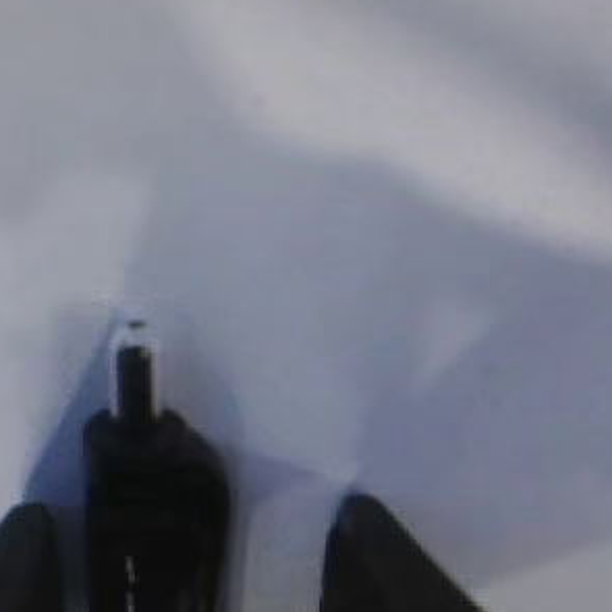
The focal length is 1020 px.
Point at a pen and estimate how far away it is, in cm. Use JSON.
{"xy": [156, 482], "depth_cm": 10.7}
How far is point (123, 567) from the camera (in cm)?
11.0
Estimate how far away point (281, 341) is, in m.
0.109
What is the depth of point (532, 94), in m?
0.097
